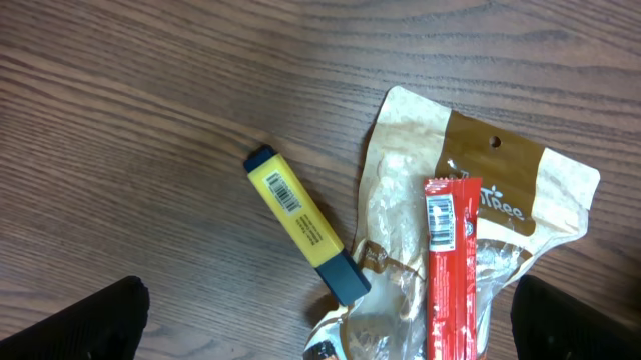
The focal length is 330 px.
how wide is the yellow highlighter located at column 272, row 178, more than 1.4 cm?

Yes.

